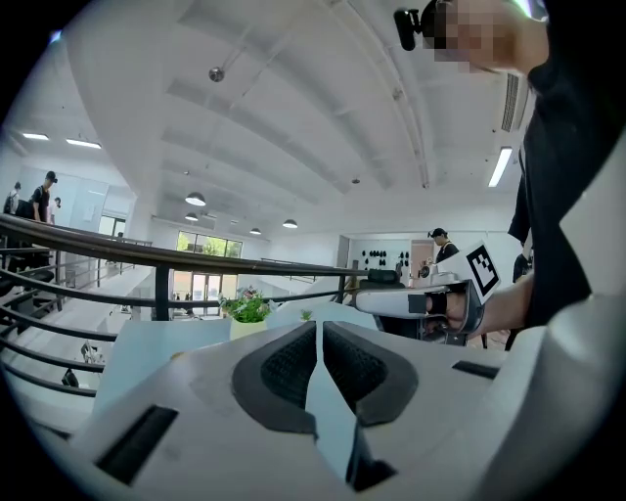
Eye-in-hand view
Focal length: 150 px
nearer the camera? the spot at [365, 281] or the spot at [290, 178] Closer: the spot at [365, 281]
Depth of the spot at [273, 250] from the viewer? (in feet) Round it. About 24 feet.
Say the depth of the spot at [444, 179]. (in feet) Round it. The depth is 10 feet.
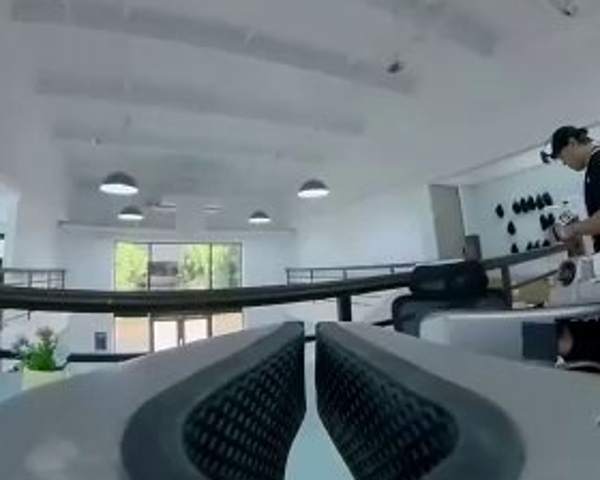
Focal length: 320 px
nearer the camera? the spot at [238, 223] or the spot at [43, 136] Closer: the spot at [43, 136]
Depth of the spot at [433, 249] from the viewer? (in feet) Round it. About 16 feet.
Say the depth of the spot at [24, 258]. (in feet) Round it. The depth is 15 feet.
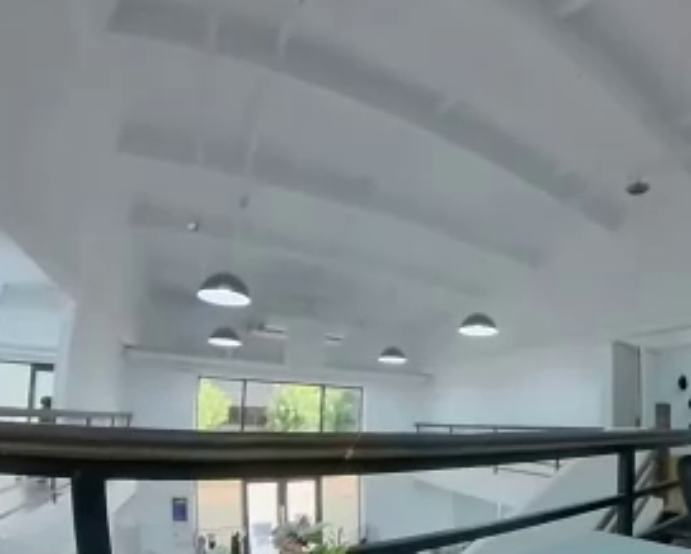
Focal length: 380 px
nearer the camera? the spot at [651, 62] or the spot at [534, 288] Closer: the spot at [651, 62]
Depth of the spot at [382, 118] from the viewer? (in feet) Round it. About 12 feet.
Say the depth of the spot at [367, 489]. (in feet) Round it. The depth is 24 feet.
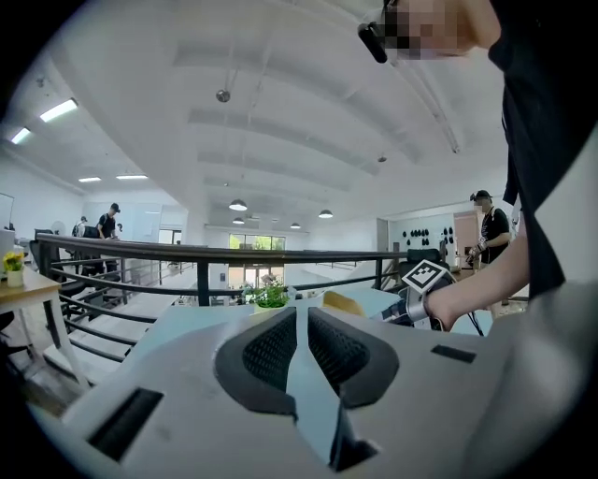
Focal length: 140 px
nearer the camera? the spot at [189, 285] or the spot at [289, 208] Closer: the spot at [189, 285]
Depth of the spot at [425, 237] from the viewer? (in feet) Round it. About 14 feet.
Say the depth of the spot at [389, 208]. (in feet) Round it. The depth is 14 feet.
